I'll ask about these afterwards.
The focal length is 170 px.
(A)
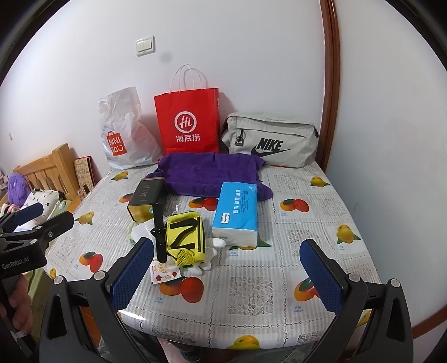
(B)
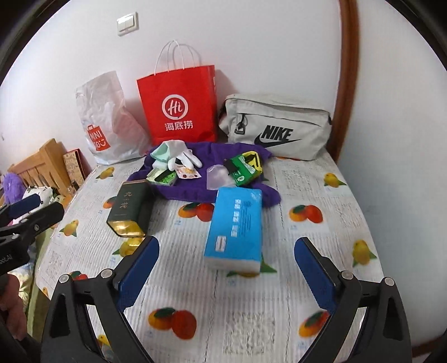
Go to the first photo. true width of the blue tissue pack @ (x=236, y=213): 86mm.
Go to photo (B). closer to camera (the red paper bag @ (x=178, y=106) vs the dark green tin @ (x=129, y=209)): The dark green tin.
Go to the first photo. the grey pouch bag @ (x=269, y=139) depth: 583mm.
